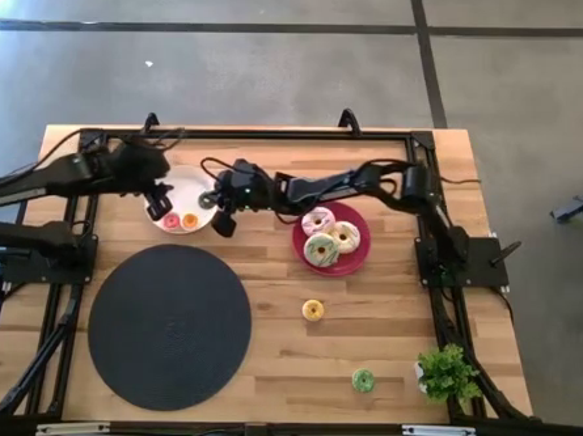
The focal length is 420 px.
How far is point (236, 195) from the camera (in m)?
0.940
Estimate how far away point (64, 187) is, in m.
0.738
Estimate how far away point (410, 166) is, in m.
0.765
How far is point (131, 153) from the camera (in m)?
0.770
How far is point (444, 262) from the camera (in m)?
0.924
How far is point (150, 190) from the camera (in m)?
0.902
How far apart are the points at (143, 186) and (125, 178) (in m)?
0.059
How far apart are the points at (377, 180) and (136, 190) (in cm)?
48.2
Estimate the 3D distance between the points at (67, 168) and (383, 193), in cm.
56.6
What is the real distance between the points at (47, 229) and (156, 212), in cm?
24.2
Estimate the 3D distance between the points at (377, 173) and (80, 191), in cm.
53.9
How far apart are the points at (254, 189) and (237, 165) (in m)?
0.158
